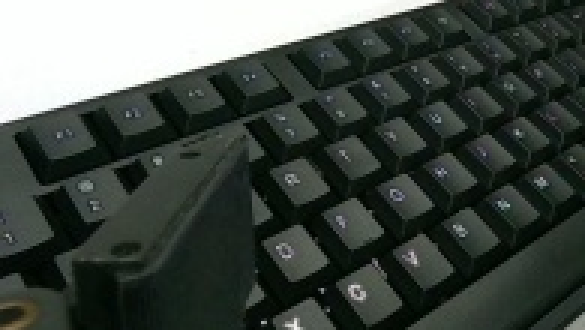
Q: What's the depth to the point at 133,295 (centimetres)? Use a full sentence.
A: From where the picture was taken, the point at 133,295 is about 6.9 centimetres away.
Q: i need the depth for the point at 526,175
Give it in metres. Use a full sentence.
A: The depth of the point at 526,175 is 0.199 metres.
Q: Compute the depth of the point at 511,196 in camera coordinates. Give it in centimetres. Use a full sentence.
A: From the lens, the point at 511,196 is about 19.2 centimetres away.
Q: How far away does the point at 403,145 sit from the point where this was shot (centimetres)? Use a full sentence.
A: In this image, the depth of the point at 403,145 is roughly 19.9 centimetres.
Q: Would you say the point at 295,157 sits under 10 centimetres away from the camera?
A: no
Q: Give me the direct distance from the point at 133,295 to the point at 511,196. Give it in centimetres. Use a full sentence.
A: distance from the point at 133,295 to the point at 511,196 is roughly 14.8 centimetres
